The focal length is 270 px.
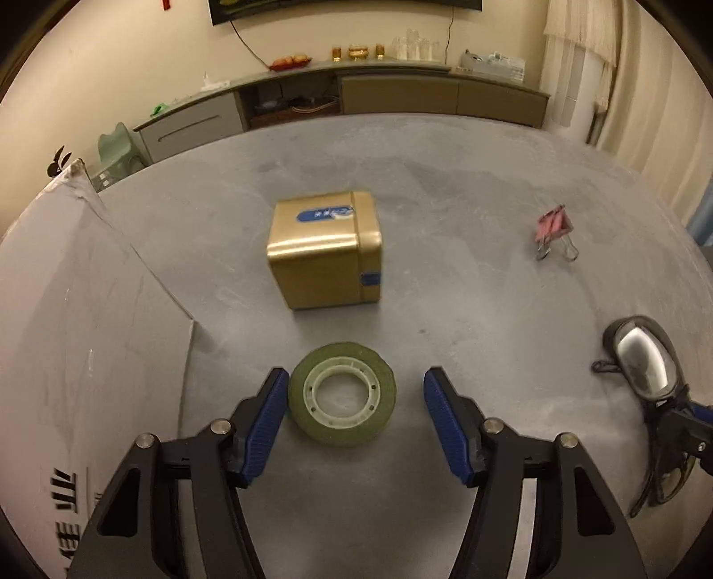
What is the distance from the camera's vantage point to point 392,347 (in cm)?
13.0

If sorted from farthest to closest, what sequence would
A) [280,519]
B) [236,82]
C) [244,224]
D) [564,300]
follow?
1. [236,82]
2. [244,224]
3. [564,300]
4. [280,519]

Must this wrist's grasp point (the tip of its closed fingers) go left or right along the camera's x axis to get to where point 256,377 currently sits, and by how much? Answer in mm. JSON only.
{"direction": "left", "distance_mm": 48}

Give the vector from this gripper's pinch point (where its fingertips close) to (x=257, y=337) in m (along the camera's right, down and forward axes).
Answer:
(-0.052, -0.016, 0.007)

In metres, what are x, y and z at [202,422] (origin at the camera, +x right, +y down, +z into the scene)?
(-0.076, 0.060, 0.111)

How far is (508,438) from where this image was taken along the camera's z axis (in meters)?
0.07

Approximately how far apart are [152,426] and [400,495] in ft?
0.37

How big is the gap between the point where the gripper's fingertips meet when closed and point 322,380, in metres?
0.02

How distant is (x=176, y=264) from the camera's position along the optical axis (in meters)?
0.18

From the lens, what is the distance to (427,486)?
0.301ft

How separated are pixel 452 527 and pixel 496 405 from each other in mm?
59

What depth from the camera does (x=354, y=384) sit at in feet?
0.39

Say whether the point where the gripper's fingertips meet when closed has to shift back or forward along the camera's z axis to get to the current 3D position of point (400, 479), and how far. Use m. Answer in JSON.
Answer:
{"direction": "back", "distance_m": 0.036}

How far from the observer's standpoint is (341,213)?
114 mm

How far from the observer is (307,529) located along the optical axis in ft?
0.27

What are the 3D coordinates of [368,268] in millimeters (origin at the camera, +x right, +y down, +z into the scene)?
(5, -14, 116)

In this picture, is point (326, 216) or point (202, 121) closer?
point (326, 216)

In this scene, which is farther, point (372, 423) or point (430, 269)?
point (430, 269)

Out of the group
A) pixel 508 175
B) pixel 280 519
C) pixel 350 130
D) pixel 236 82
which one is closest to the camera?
pixel 280 519

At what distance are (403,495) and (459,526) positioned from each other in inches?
1.17

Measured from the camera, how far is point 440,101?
1027mm

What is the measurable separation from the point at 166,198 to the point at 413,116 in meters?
0.34

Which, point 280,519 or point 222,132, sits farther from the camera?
point 222,132

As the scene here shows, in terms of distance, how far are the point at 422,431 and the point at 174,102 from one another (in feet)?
6.27

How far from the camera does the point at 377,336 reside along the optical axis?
0.438ft

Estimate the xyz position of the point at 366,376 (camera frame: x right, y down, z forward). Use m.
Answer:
(0.005, 0.032, 0.114)

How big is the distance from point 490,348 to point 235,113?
1.44 meters
